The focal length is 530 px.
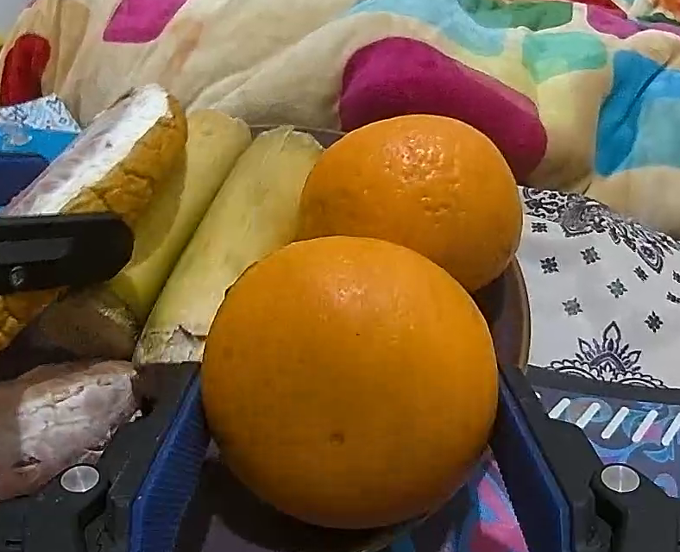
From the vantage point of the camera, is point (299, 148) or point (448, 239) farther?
point (299, 148)

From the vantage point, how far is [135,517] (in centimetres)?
7.0

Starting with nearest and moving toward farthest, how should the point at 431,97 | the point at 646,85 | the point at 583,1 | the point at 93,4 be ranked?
the point at 431,97
the point at 646,85
the point at 93,4
the point at 583,1

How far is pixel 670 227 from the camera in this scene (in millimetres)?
336

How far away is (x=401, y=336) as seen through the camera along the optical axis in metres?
0.09

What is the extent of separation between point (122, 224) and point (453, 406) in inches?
3.62

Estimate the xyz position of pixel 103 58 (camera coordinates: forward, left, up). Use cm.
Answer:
(47.4, 24.3, 21.9)

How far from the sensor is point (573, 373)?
0.16m

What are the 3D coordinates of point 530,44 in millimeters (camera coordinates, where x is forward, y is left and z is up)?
(420, -169, 203)

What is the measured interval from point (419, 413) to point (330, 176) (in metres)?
0.07

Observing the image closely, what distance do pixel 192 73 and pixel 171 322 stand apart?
0.36 metres

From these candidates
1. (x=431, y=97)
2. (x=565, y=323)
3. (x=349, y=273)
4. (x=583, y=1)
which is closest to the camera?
(x=349, y=273)

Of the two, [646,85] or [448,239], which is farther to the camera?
[646,85]

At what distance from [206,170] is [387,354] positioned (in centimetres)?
11.1

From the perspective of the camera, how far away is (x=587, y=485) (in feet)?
0.24

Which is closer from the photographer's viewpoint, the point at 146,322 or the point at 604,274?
the point at 146,322

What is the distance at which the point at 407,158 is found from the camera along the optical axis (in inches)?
5.25

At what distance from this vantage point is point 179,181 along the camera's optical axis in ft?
0.55

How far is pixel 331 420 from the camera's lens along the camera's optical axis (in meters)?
0.09

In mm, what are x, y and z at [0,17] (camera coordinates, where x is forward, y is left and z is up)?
(1095, 917, 676)

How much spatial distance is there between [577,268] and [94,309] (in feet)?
0.53

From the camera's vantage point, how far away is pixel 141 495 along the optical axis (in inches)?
2.89

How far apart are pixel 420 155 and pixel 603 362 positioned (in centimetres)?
9.5
